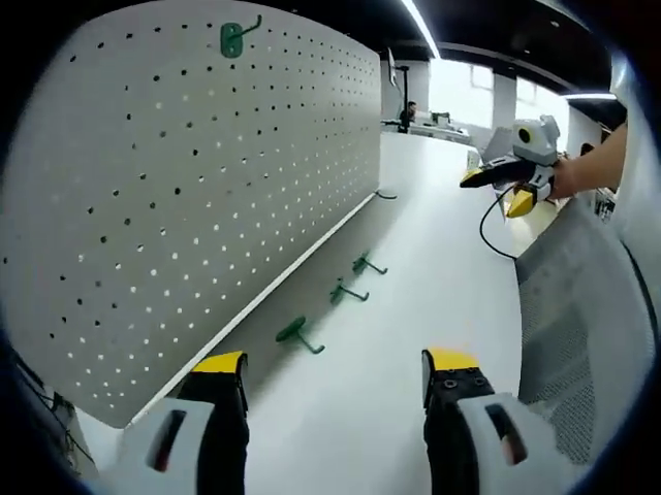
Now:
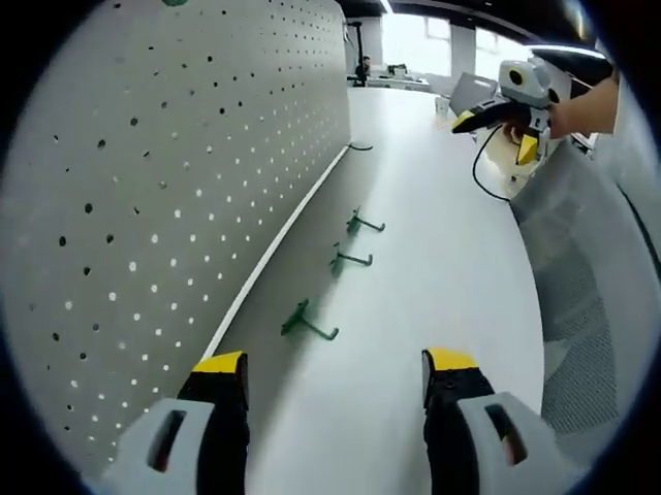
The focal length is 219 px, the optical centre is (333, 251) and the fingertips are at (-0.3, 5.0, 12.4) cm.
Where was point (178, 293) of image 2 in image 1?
[184, 301]
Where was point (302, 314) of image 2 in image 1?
[298, 329]
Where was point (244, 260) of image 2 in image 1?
[247, 288]
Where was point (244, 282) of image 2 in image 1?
[244, 306]
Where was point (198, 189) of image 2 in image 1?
[216, 224]
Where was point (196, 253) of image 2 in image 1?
[206, 274]
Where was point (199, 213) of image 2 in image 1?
[214, 244]
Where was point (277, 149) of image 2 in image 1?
[304, 191]
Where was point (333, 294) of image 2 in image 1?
[327, 319]
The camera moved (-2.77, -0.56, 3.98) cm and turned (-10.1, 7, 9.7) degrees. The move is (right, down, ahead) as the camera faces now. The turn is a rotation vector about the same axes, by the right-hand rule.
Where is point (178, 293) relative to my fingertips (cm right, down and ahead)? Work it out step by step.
In image 1: (184, 301)
Lens distortion: too large to triangulate
Depth by eye ≈ 14.0 cm
Right of the camera ≈ -12.3 cm
Down from the camera ≈ 3.3 cm
Offset = (right, down, depth) − fingertips = (-12.3, 3.3, 14.0) − (-0.3, 5.0, 12.4) = (-12.0, -1.7, 1.6) cm
Between the fingers? no
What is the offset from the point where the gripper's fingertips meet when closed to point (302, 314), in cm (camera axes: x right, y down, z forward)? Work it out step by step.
In image 1: (298, 329)
Lens distortion: small
Without the rotation = (298, 329) rotated by (10.1, -7, -9.7) degrees = (283, 296)
Parallax in x = 283 − 302 = -19 px
Pixels from centre = 283 − 333 = -50 px
Depth = (focal length × move right − pixels from centre × move ahead) / parallax = (219 × (-2.77) − (-50) × 3.98) / (-19) = (-606.63 − (-199)) / (-19) = -407.63 / (-19) = 21.5 cm
Right of the camera ≈ -3.1 cm
Down from the camera ≈ 6.4 cm
Offset = (right, down, depth) − fingertips = (-3.1, 6.4, 21.5) − (-0.3, 5.0, 12.4) = (-2.8, 1.4, 9.1) cm
Between the fingers? no
